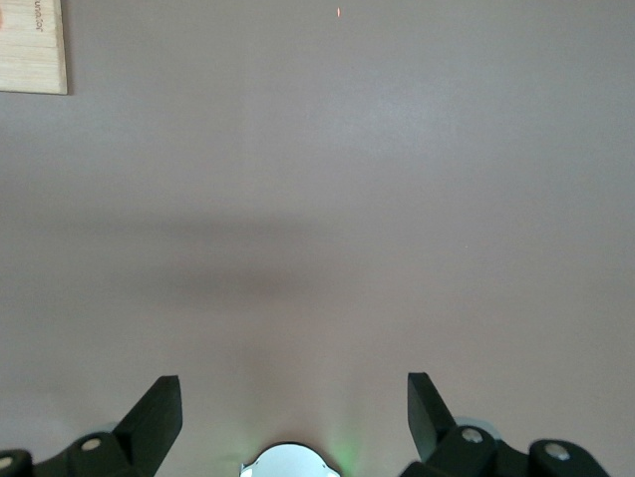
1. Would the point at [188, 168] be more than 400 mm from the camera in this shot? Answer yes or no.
yes
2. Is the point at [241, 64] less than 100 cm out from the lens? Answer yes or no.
yes
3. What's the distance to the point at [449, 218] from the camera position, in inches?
24.5 in
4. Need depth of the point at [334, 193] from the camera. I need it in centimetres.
61.9 cm
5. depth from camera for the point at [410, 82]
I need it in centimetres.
58.3 cm
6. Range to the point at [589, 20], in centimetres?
55.7 cm
